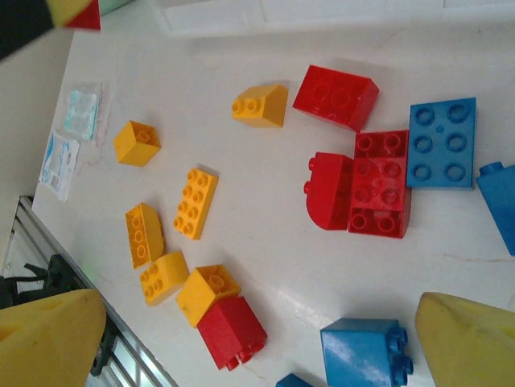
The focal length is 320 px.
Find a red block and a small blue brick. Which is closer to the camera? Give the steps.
Red block: at (339, 97), depth: about 20.8 cm
Small blue brick: at (442, 126), depth: about 17.1 cm
Depths: 17.1 < 20.8
Answer: small blue brick
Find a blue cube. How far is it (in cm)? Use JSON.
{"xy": [496, 181], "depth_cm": 14.5}
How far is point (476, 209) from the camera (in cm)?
17.4
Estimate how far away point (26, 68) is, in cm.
53.9
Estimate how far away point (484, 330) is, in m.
0.07
